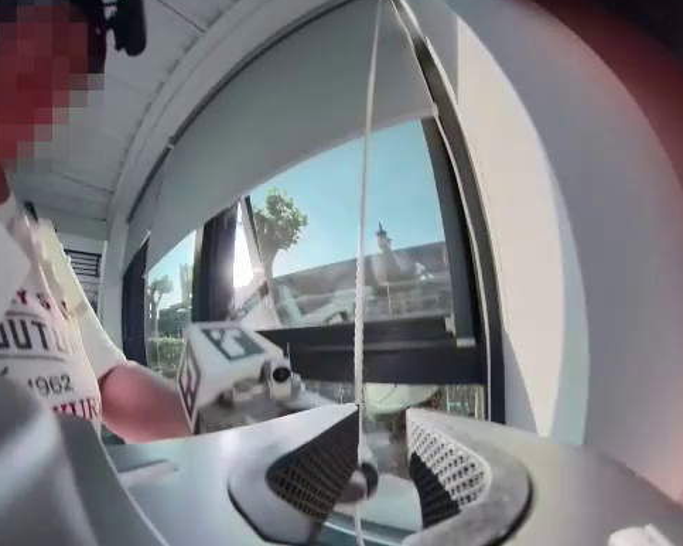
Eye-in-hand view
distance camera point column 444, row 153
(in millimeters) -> Roughly 380 millimeters.
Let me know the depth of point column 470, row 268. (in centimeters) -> Roughly 32.3 centimeters.
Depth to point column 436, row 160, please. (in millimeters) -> Roughly 387 millimeters.
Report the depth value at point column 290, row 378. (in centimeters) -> Roughly 19.1 centimeters.
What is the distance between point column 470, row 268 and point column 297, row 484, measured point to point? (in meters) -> Roughly 0.368 meters.
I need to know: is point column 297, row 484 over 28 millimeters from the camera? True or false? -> True.
